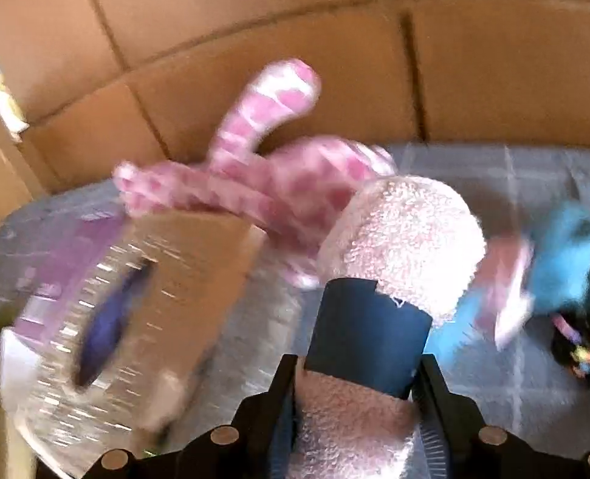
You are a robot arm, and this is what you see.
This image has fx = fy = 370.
range to the fluffy pink towel roll at (396, 266) (mm): 102
the spot at pixel (115, 441) depth value (mm): 134
further back: the spot at pixel (125, 186) or the spot at pixel (99, 373): spot at pixel (125, 186)
greater camera distance (the spot at pixel (362, 382), the spot at pixel (84, 269)): spot at pixel (84, 269)
farther from camera (the spot at pixel (386, 304) vs the spot at pixel (226, 204)): spot at pixel (226, 204)
Distance (the fluffy pink towel roll at (396, 266), the spot at pixel (226, 204)) (mm): 141
